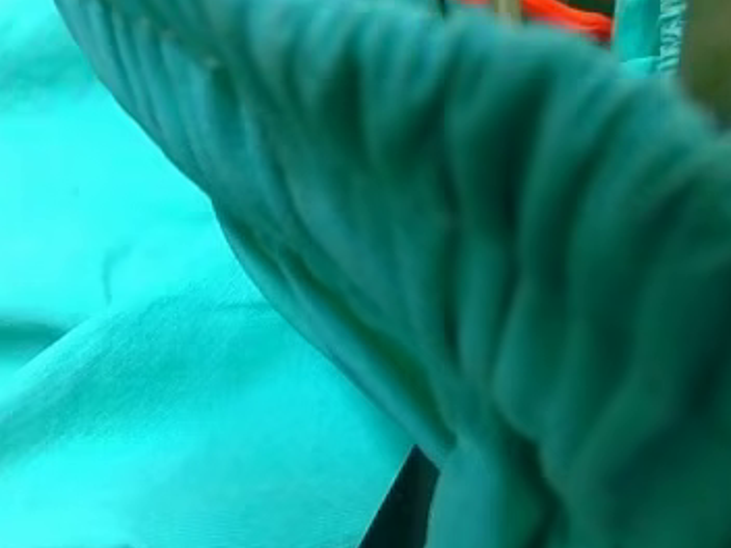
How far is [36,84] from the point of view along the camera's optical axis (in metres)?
0.13

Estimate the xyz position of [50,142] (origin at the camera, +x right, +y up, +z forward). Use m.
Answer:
(-0.048, 0.020, 0.132)

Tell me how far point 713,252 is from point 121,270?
8.6 centimetres

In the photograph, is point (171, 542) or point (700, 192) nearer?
point (700, 192)

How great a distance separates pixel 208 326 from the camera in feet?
0.38

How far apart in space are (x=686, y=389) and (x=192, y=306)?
0.234ft

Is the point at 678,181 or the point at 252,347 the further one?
the point at 252,347

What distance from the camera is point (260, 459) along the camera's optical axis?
10.9 cm

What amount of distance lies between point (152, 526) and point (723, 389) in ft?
0.25

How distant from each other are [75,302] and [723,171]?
0.09 m

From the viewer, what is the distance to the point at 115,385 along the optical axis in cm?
11.5

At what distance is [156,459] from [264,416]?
0.052ft

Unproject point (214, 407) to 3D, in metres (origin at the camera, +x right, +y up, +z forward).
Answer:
(-0.020, -0.018, 0.113)

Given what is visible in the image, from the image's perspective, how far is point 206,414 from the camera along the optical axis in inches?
4.46

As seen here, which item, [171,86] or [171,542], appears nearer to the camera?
[171,86]

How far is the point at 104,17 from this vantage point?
7.3 cm

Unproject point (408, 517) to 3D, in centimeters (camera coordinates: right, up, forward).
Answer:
(0.4, -2.1, 6.8)

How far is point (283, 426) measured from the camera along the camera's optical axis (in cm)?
11.0

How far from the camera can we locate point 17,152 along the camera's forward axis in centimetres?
13.2

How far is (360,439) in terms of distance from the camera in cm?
10.5

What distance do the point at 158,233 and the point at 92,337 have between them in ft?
0.06
